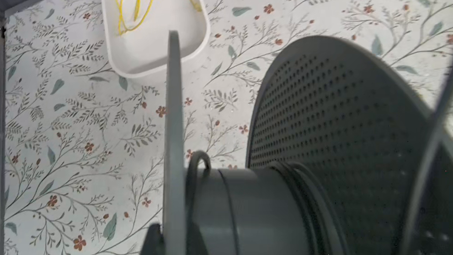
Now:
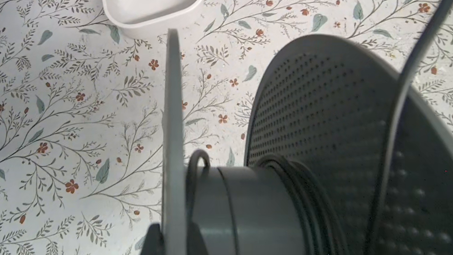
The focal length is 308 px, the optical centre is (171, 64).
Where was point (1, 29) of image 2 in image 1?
[18, 80]
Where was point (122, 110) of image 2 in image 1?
[130, 161]
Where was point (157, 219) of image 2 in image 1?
out of view
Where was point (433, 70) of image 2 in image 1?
out of view
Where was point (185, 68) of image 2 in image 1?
[193, 114]
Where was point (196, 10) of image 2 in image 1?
[202, 53]
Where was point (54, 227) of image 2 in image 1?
out of view
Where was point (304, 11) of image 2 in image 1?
hidden
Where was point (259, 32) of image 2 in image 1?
hidden
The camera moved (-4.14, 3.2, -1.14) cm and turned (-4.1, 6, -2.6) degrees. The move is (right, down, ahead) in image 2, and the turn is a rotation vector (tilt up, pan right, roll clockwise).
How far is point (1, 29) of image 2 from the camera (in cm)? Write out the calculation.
Match in image 1: (18, 80)
Lens distortion: small
With the camera's turn undone = (18, 80) rotated by (4.1, -6, 2.6) degrees = (-25, 50)
Shift in x = -25 - 1 = -26 px
Pixels from centre = -25 - 171 = -196 px
Depth = (focal length * move right - pixels from centre * move ahead) / shift = (308 * (-4.14) - (-196) * (-1.14)) / (-26) = (-1275.12 - 223.44) / (-26) = -1498.56 / (-26) = 57.6 cm
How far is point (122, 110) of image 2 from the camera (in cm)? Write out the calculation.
Match in image 1: (130, 161)
Lens distortion: small, but non-square pixels can throw off triangulation
Estimated depth ≈ 47.4 cm
